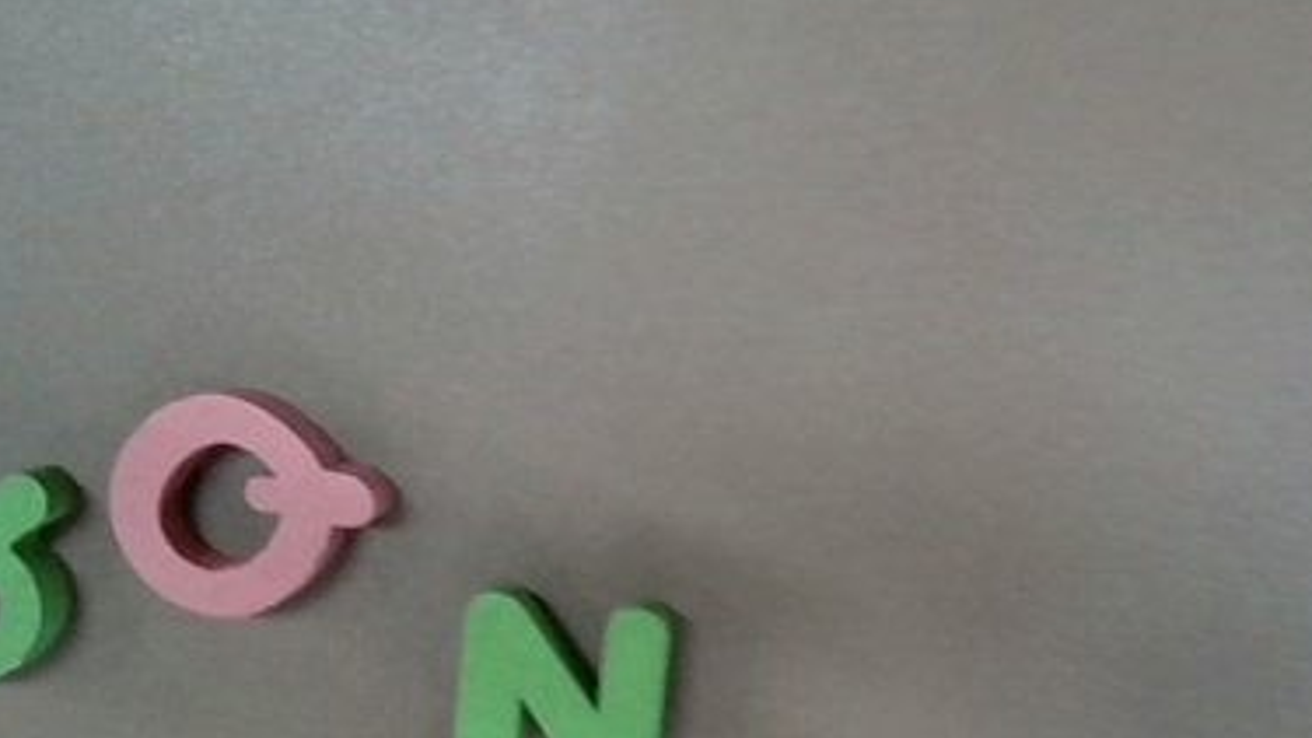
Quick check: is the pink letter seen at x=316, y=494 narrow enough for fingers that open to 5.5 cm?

Yes.

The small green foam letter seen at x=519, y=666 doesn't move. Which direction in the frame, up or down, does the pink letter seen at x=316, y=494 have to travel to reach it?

down

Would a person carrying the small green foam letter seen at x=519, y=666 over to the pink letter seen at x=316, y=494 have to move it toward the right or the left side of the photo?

left

